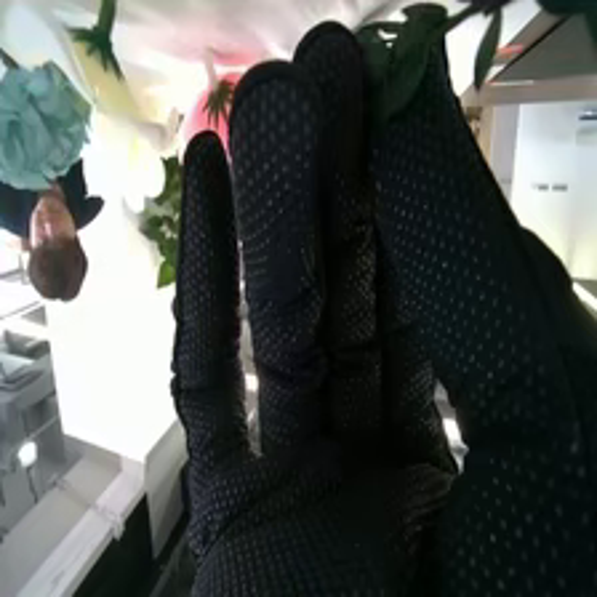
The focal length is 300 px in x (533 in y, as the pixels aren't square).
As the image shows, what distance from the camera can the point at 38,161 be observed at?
11.9cm

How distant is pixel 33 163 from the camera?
0.12 m

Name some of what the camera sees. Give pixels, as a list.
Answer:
- pink flower (217, 102)
- teal flower (41, 126)
- white flower (129, 166)
